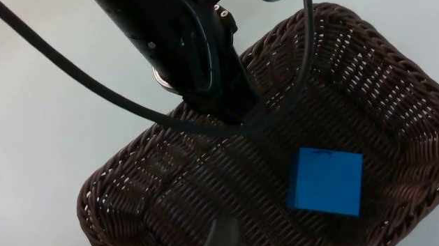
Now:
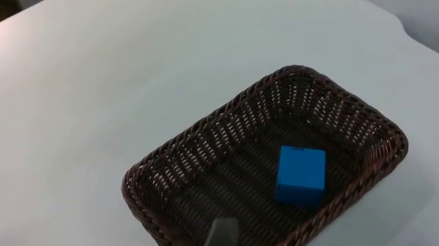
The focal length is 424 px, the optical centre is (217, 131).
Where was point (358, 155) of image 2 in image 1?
[402, 139]
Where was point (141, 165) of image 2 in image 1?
[103, 172]
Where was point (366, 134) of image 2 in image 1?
[418, 116]
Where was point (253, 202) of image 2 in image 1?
[257, 206]
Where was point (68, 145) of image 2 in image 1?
[7, 114]
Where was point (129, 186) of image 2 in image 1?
[88, 209]
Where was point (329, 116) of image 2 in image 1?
[368, 81]
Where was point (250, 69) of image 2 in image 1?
out of view
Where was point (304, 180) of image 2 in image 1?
[331, 202]
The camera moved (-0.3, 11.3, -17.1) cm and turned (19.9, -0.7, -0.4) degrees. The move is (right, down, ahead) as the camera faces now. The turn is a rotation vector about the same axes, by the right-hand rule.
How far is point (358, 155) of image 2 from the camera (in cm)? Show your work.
In image 1: (402, 139)
Lens distortion: small
Corrected for the turn = (402, 139) rotated by (-19.9, 0.7, 0.4) degrees = (421, 296)
Disparity in y = 296 - 155 = 141 px
Pixels from centre = 296 - 131 = 165 px
Depth = (focal length * move down - pixels from centre * move ahead) / disparity = (424 * 11.3 - 165 * (-17.1)) / 141 = (4791.2 - (-2821.5)) / 141 = 7612.7 / 141 = 54.0 cm
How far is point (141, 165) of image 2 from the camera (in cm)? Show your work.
In image 1: (103, 172)
Lens distortion: small
Corrected for the turn = (103, 172) rotated by (-19.9, 0.7, 0.4) degrees = (96, 331)
Disparity in y = 331 - 165 = 166 px
Pixels from centre = 331 - 131 = 200 px
Depth = (focal length * move down - pixels from centre * move ahead) / disparity = (424 * 11.3 - 200 * (-17.1)) / 166 = (4791.2 - (-3420)) / 166 = 8211.2 / 166 = 49.5 cm
